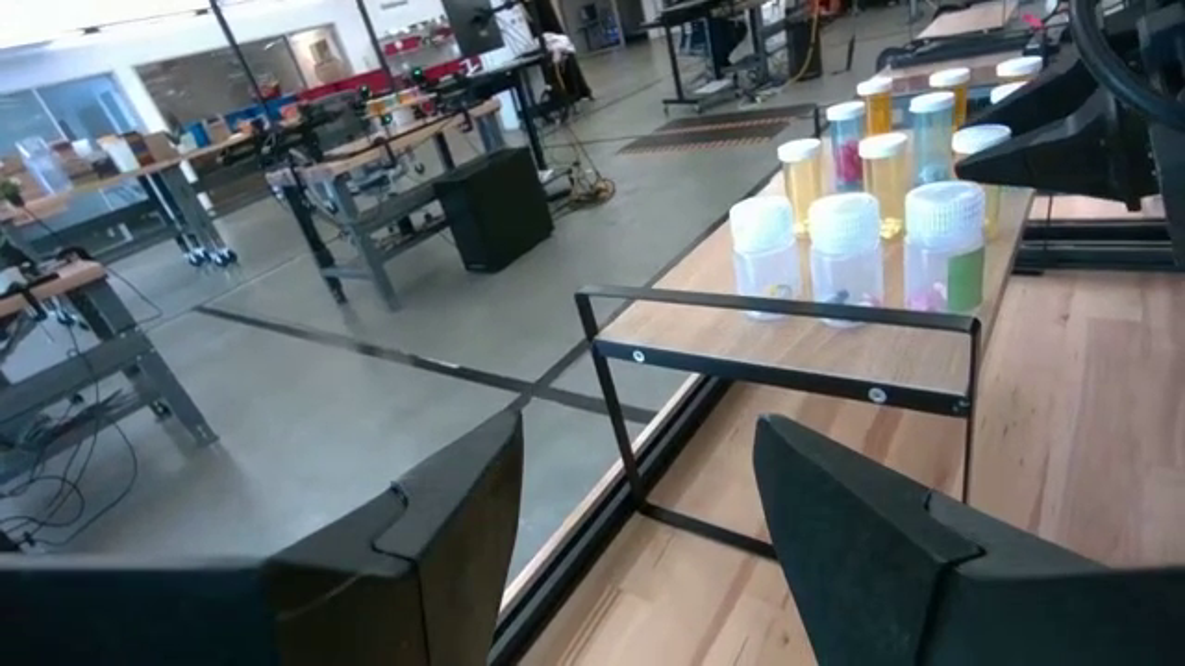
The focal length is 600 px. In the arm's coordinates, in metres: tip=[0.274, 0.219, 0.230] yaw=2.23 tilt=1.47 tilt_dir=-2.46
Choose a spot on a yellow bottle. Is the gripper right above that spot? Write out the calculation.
Yellow bottle: at (882, 148)
Going straight down, the gripper lands: below the image
Gap right in the image: about 0.154 m
Gap up in the image: about 0.272 m
Image right, in the arm's axes = (cos(yaw), sin(yaw)) = (cos(2.23), sin(2.23)) = (-0.612, 0.790)
Image up, in the arm's axes = (-sin(yaw), cos(yaw)) = (-0.790, -0.612)
Move = gap right * image right + gap up * image up = 0.154 * (-0.612, 0.790) + 0.272 * (-0.790, -0.612) = (-0.309, -0.045) m
Goal = tip + move = (0.274, 0.219) + (-0.309, -0.045) = (-0.035, 0.174) m
Length of the move = sqrt((-0.309)^2 + (-0.045)^2) = 0.312 m
Lined up (within 0.02 m)? 0.312 >= 0.02, so no
